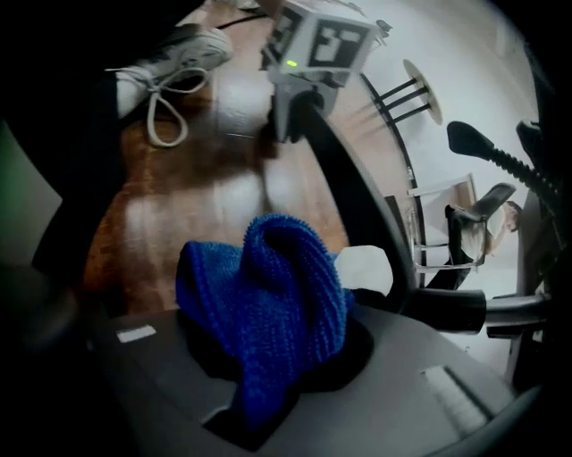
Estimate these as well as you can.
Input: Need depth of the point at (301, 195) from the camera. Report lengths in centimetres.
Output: 26.0 centimeters
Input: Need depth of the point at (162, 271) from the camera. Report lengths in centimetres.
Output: 12.5 centimeters
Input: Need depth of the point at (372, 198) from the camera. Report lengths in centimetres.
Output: 12.0 centimeters
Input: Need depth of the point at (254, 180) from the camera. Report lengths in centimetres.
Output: 20.8 centimeters
